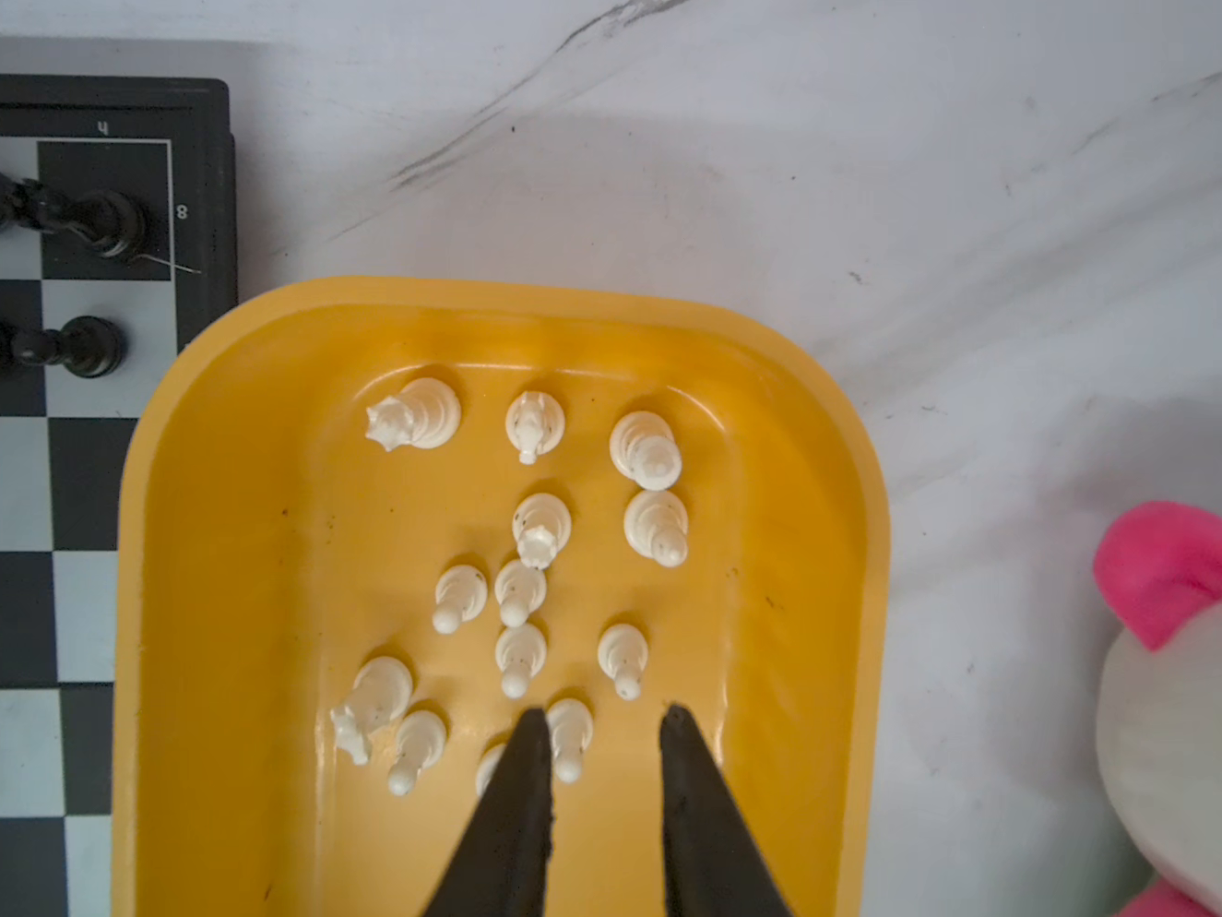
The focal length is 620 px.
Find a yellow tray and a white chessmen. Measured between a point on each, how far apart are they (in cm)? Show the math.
Yellow tray: pixel (293, 536), depth ≈ 18.5 cm
White chessmen: pixel (379, 697), depth ≈ 18.3 cm
Difference across the image ≈ 5.1 cm
Depth difference = 18.5 - 18.3 = 0.2 cm
Distance = sqrt(difference across the image^2 + depth difference^2) = sqrt(5.1^2 + 0.2^2) = 5.1 cm
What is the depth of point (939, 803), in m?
0.206
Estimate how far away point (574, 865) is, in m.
0.201
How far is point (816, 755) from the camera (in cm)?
15.2
